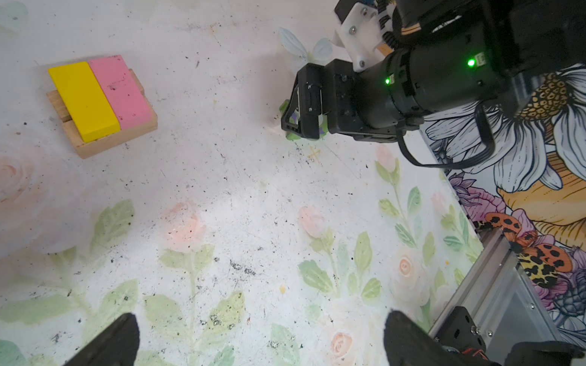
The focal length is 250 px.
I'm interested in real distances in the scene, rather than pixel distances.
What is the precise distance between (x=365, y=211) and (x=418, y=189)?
0.443ft

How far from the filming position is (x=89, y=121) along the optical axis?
192 millimetres

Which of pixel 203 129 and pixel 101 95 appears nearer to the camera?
pixel 101 95

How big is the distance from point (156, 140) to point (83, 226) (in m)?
0.102

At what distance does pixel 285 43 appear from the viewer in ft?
1.296

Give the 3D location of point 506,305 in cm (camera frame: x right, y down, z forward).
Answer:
(36.5, 19.9, 48.8)

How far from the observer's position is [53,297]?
0.183 meters

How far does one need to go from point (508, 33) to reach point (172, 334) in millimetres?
328

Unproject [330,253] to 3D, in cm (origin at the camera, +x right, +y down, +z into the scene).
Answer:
(4.6, 8.4, 33.3)

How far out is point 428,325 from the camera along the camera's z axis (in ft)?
1.269

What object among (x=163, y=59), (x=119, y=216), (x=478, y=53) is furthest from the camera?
(x=163, y=59)

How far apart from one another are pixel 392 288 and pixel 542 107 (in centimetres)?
36.1

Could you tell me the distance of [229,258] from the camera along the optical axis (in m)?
0.265

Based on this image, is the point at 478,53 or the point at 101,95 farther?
the point at 101,95

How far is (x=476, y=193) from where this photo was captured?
561 millimetres

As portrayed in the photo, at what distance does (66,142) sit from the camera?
21.4 cm

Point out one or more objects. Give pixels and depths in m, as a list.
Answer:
- tower (95, 103): 0.198 m

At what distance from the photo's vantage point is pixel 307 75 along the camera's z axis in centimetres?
25.4
